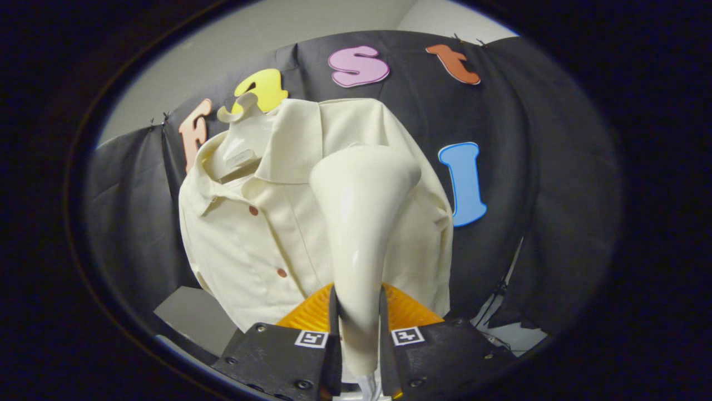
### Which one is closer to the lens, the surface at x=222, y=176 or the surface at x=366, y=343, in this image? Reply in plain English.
Looking at the surface at x=222, y=176 and the surface at x=366, y=343, what sits nearer the lens is the surface at x=366, y=343.

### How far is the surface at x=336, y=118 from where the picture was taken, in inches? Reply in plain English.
The surface at x=336, y=118 lies at roughly 7.7 inches from the camera.

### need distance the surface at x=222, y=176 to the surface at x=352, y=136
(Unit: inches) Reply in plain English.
The distance of the surface at x=222, y=176 from the surface at x=352, y=136 is about 7.3 inches.

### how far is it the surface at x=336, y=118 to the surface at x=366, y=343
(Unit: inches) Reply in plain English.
The surface at x=366, y=343 lies at a distance from the surface at x=336, y=118 of about 10.5 inches.

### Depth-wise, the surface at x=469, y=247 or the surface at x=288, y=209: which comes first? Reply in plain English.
Checking the surface at x=469, y=247 against the surface at x=288, y=209, the one with less depth is the surface at x=288, y=209.

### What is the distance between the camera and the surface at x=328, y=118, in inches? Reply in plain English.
The surface at x=328, y=118 appears at a camera distance of 7.7 inches.

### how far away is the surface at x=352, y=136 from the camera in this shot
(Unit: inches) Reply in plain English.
Seen from the camera, the surface at x=352, y=136 lies at a depth of 7.7 inches.

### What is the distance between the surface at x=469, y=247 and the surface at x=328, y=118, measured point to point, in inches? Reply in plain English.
The surface at x=469, y=247 and the surface at x=328, y=118 are 25.6 inches apart.

